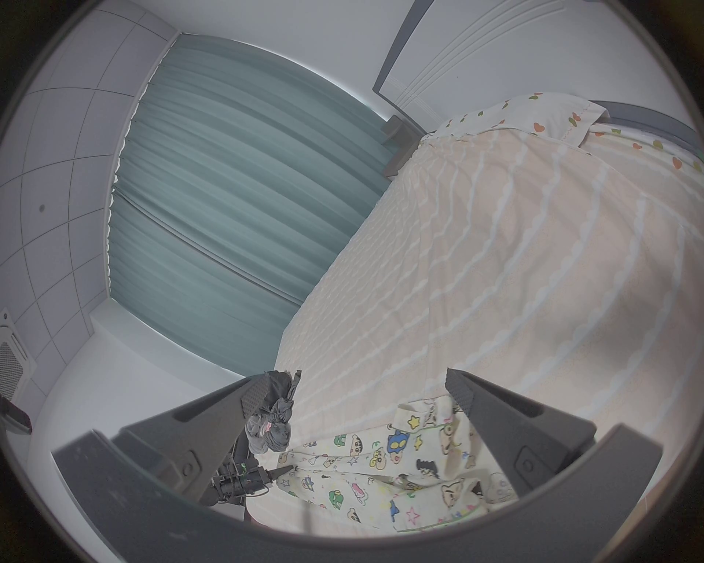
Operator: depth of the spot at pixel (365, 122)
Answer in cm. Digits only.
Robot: 120.8
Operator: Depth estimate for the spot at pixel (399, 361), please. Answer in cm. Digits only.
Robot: 38.9
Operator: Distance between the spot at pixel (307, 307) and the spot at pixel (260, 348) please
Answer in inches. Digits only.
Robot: 47.7
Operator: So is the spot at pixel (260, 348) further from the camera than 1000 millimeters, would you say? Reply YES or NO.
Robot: YES
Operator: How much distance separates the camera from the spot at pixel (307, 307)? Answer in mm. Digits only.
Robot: 1379
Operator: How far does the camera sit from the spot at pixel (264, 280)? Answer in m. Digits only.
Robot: 1.710
